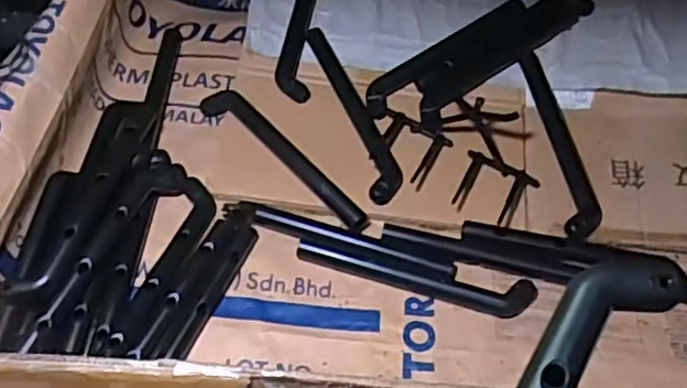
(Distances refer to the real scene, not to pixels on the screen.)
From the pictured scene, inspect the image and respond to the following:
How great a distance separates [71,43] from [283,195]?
0.872 ft

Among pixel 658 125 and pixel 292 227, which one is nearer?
pixel 292 227

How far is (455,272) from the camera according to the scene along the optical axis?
734 mm

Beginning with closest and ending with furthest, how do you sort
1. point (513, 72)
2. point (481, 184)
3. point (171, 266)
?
1. point (171, 266)
2. point (481, 184)
3. point (513, 72)

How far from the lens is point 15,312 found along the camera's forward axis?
653 millimetres

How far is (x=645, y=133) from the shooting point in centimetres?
83.3

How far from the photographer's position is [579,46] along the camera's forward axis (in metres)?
0.863

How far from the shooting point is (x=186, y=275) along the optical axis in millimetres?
696

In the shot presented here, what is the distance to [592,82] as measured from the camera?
0.846m

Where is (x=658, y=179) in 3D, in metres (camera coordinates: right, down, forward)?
(0.352, -0.017, 0.793)

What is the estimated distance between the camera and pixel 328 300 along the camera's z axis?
2.358ft

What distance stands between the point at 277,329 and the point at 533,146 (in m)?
0.364

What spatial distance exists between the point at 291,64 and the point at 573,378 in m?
0.604

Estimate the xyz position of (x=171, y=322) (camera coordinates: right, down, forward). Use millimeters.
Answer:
(-162, 121, 668)

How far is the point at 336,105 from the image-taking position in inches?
32.31

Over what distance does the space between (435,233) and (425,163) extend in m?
0.083

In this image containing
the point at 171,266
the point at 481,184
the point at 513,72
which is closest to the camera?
the point at 171,266

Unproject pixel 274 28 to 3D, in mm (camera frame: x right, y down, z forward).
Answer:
(-83, -200, 856)

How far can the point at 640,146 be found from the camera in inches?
32.27

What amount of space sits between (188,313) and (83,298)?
100 mm

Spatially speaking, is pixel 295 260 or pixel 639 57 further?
pixel 639 57

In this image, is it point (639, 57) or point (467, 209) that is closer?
point (467, 209)

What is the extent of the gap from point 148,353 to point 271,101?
317 mm
